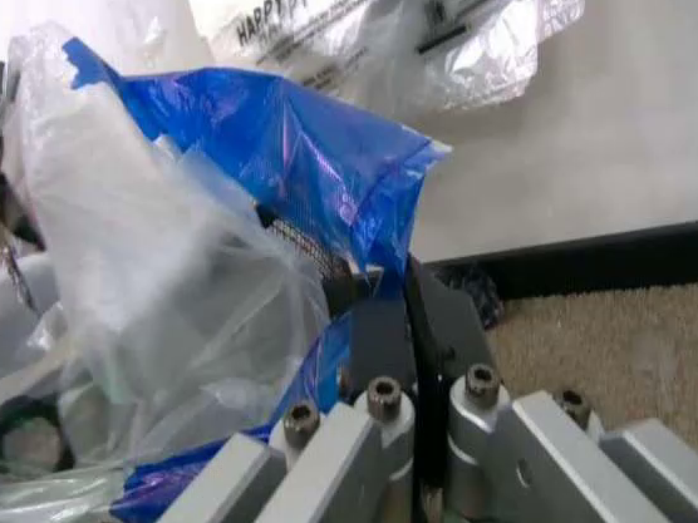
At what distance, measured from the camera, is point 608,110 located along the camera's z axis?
36.0 cm

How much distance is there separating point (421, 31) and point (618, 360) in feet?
0.94

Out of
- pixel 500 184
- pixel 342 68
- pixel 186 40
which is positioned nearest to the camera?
pixel 342 68

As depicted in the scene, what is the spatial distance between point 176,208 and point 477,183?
373 millimetres

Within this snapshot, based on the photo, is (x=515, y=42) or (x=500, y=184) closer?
(x=515, y=42)

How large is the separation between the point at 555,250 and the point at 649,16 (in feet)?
0.59

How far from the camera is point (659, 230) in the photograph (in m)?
0.38

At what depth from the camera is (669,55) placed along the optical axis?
325 millimetres

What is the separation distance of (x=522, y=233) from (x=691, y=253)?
5.96 inches

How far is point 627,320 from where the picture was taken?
391mm

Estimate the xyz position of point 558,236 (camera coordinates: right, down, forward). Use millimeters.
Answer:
(224, -20, 433)

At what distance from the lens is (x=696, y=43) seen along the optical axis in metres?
0.32

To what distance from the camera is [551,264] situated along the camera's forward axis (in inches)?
17.44

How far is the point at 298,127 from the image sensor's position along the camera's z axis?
131 mm

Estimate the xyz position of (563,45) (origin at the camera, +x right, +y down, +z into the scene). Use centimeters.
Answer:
(18.7, -14.1, 35.4)

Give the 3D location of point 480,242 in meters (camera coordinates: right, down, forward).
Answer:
(0.154, -0.016, 0.479)

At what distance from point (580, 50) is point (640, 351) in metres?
0.21

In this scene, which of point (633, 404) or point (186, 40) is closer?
point (633, 404)

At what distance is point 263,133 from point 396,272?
0.185 ft

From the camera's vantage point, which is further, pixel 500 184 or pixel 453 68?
pixel 500 184

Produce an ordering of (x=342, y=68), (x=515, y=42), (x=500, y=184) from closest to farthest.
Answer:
(x=515, y=42), (x=342, y=68), (x=500, y=184)

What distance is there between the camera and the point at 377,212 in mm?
121

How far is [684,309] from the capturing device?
36.8 centimetres
